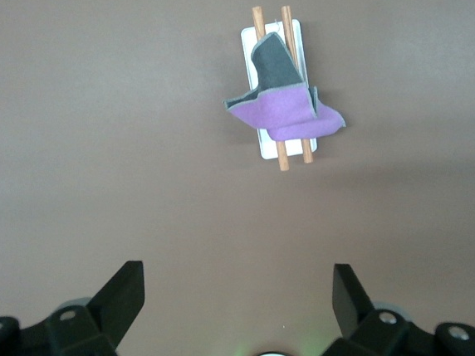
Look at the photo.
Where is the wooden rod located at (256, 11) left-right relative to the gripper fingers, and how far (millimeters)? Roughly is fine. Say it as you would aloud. Four millimetres to the right.
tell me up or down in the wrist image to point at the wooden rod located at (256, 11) Up.
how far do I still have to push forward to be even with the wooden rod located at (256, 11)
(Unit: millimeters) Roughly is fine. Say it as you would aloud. Three hundred twelve millimetres.
